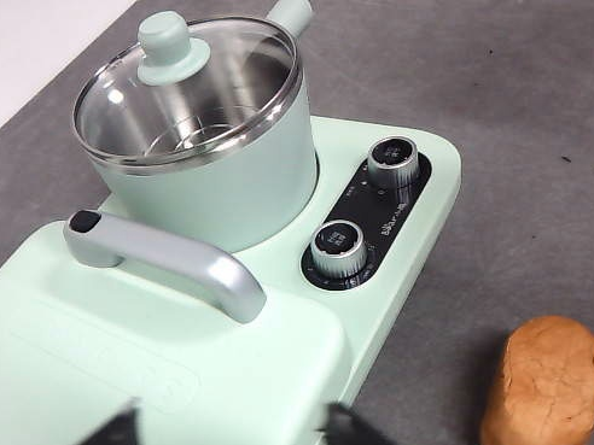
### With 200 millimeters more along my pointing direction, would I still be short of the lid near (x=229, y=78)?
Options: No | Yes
Yes

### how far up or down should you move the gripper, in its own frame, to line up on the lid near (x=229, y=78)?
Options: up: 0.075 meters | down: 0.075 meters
up: 0.075 meters

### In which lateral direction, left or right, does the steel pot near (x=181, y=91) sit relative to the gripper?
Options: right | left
left

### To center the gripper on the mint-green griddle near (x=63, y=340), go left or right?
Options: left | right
left

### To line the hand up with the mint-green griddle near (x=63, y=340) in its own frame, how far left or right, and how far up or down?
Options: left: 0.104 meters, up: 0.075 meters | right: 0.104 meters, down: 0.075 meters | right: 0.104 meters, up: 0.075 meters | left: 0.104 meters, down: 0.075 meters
left: 0.104 meters, down: 0.075 meters

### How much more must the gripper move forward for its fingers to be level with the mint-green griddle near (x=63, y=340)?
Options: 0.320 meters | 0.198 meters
0.198 meters

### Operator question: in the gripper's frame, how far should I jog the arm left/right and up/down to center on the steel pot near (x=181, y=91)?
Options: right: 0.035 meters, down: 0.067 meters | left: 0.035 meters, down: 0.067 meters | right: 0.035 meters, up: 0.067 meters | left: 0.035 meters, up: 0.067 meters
left: 0.035 meters, up: 0.067 meters

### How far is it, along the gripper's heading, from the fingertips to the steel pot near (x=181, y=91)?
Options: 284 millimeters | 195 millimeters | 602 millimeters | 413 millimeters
284 millimeters

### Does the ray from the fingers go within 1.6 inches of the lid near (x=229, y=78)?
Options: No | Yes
No

